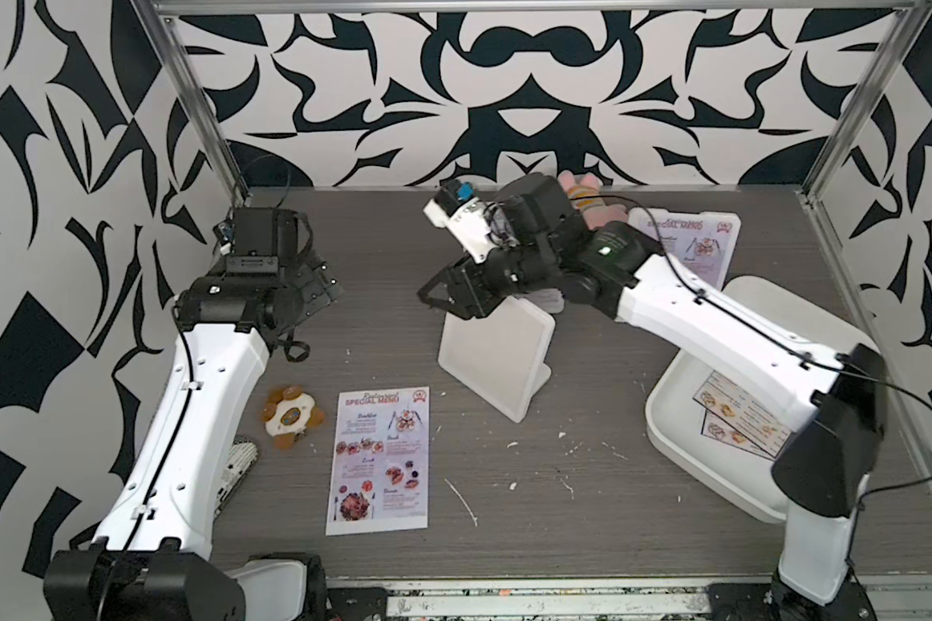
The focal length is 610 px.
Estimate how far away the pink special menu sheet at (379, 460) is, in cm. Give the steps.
Real span ≈ 14.3 cm
Edges: (330, 460), (428, 460)
Apparent span = 428 − 330 = 98 px
Depth = focal length × real span / apparent span = 610 × 14.3 / 98 = 89.0 cm
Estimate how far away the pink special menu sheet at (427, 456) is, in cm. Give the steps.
Real span ≈ 20.6 cm
Edges: (427, 384), (427, 528)
Apparent span = 528 − 384 = 144 px
Depth = focal length × real span / apparent span = 610 × 20.6 / 144 = 87.3 cm
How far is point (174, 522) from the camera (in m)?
0.406
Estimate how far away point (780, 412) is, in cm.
49.3
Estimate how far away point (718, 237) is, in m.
0.926
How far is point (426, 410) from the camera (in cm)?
93.2
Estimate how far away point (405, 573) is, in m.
0.789
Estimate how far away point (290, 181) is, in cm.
125.1
